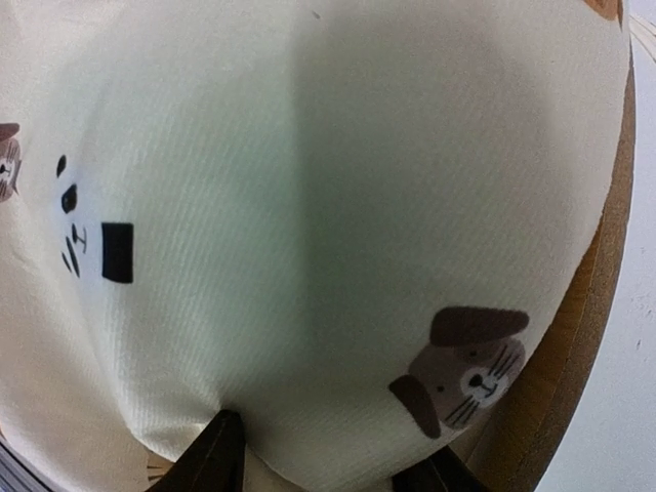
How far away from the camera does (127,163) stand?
0.206 feet

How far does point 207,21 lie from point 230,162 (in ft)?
0.110

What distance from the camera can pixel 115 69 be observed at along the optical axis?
6.4 centimetres

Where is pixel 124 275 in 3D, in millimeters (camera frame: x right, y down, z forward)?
(-41, 6, 65)

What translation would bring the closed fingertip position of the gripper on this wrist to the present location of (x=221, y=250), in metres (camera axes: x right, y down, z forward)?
(-0.018, -0.051, -0.030)

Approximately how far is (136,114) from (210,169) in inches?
0.86

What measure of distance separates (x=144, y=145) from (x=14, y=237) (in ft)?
0.172

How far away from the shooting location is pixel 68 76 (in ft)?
0.221

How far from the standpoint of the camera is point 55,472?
7.1 centimetres

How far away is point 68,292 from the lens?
0.233 ft

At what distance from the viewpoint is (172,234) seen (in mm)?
63

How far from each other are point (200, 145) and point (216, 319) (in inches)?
1.31

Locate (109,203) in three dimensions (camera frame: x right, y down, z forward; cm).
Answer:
(-4.4, -0.9, 6.4)

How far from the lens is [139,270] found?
0.212 ft

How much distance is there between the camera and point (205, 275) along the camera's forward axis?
64 mm

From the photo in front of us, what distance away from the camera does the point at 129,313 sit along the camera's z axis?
6.5 cm

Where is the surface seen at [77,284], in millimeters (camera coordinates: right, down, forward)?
(-57, 9, 69)

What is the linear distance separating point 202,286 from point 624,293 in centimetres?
23.4

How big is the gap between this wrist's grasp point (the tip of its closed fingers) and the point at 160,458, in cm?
4.7

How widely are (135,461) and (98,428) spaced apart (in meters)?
0.014
